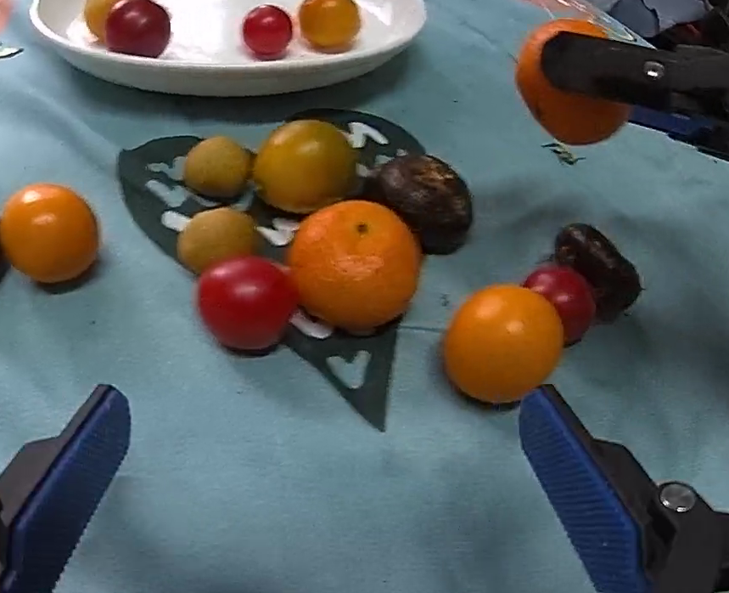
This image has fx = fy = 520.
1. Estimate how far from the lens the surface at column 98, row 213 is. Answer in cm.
Its depth is about 18.8 cm.
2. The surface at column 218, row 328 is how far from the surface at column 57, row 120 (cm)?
Close to 15.2 cm.
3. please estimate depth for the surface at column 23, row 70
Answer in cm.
The surface at column 23, row 70 sits about 23.4 cm away.
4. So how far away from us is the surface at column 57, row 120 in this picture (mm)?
Around 212 mm.
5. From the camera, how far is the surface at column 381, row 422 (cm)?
About 15.8 cm from the camera.
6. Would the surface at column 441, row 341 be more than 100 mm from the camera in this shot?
yes
